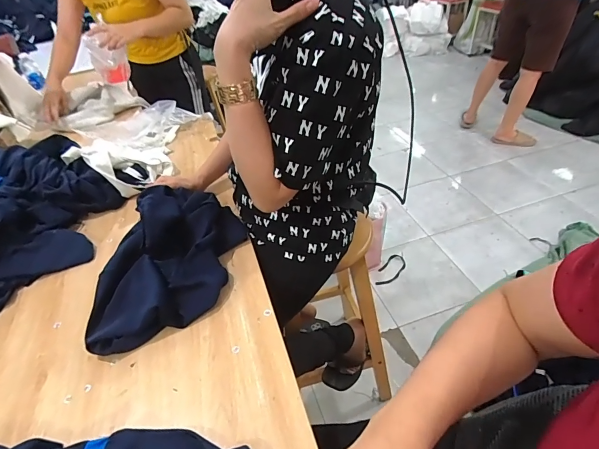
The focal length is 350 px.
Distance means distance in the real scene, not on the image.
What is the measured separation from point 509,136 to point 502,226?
828 millimetres

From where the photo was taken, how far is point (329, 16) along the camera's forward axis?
434 mm

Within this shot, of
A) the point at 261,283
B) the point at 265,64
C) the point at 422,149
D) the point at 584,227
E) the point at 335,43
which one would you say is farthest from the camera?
the point at 422,149

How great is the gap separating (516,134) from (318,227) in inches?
83.74

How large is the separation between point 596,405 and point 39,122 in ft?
5.41

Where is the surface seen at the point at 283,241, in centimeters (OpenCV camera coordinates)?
(-3.0, 3.2, 67.4)

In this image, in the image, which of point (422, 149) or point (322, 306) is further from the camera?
point (422, 149)

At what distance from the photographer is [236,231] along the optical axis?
708 millimetres

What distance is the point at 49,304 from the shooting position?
632 millimetres

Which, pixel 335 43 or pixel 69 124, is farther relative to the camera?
pixel 69 124

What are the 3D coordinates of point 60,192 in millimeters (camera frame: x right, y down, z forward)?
(-514, -68, 761)

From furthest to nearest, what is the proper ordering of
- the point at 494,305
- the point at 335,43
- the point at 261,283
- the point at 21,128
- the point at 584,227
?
the point at 584,227 → the point at 21,128 → the point at 261,283 → the point at 335,43 → the point at 494,305

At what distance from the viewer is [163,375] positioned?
1.667ft

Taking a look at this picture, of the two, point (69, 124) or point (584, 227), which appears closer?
point (69, 124)

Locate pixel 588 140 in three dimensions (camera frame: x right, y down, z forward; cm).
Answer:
(175.5, -51.1, 214.5)

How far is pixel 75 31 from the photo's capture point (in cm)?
143.9

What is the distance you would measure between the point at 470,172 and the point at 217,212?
1823 millimetres

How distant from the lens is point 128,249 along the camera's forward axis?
623 mm

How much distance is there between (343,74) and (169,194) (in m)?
0.40

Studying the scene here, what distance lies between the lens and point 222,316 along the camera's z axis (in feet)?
1.88

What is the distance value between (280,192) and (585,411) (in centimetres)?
38.8

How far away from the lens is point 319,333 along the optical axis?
892mm

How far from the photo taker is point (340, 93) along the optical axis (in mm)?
468
